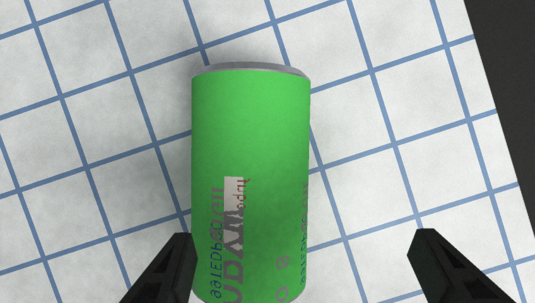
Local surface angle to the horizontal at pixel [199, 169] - 46°
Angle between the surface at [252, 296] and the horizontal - 8°
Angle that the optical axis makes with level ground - 87°
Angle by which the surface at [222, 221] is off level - 20°
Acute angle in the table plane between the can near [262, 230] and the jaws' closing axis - 88°
